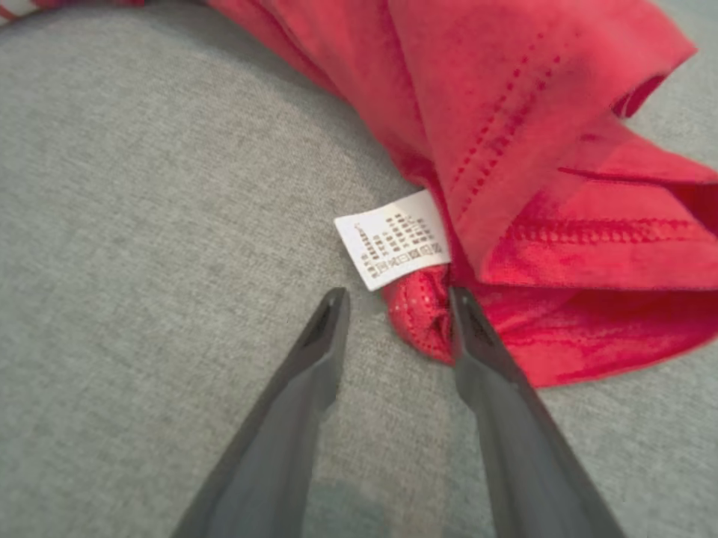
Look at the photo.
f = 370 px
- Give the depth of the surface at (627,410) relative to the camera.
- That's 9.3cm.
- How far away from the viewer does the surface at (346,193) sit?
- Somewhere near 11.7cm.
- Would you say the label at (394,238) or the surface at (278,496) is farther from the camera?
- The label at (394,238) is further away.
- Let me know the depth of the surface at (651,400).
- Roughly 9.4cm from the viewpoint.
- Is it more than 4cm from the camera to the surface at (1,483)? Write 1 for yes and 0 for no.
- 1
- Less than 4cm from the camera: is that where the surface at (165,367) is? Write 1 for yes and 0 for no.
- 0
